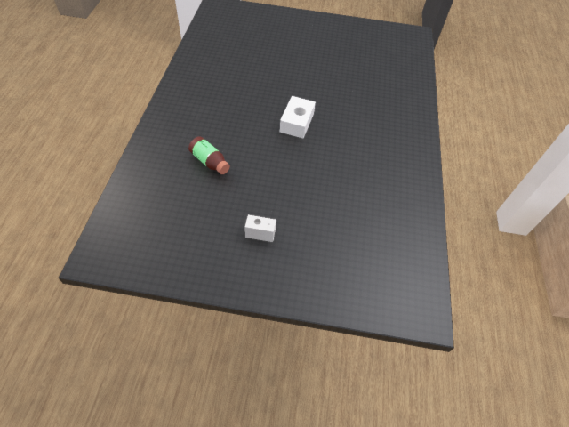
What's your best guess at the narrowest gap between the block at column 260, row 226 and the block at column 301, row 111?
29.3 cm
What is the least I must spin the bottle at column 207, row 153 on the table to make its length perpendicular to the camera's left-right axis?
50°
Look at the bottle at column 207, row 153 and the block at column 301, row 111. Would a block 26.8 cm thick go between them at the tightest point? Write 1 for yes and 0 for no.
0
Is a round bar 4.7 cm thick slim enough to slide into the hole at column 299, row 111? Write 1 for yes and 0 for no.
0
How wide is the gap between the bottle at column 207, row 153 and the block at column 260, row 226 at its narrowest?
14.9 cm
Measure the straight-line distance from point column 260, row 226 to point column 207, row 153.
23.8 cm
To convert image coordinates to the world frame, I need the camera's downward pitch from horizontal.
55°
